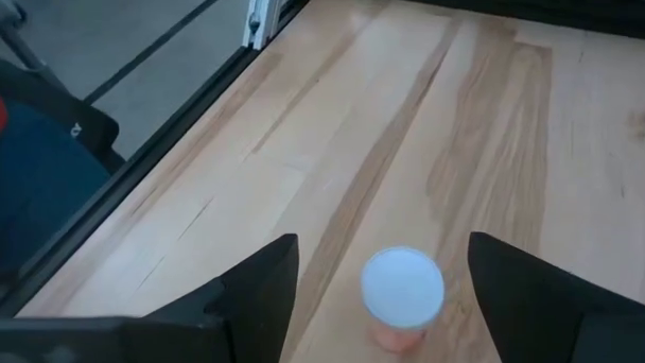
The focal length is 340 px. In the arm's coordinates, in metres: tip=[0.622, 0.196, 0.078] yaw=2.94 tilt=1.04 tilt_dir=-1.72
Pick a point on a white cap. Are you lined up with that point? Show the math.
White cap: at (401, 279)
Going straight down, the gripper lands at: (374, 254)
Error right in the image ~ 0.008 m
Error up in the image ~ -0.010 m
Image right, in the arm's axes = (cos(yaw), sin(yaw)) = (cos(2.94), sin(2.94)) = (-0.980, 0.200)
Image up, in the arm's axes = (-sin(yaw), cos(yaw)) = (-0.200, -0.980)
Move = error right * image right + error up * image up = 0.008 * (-0.980, 0.200) + (-0.010) * (-0.200, -0.980) = (-0.006, 0.011) m
Goal = tip + move = (0.622, 0.196) + (-0.006, 0.011) = (0.616, 0.207) m
Distance to move = sqrt((-0.006)**2 + 0.011**2) = 0.013 m
Lined up (within 0.02 m)? 0.013 < 0.02, so yes
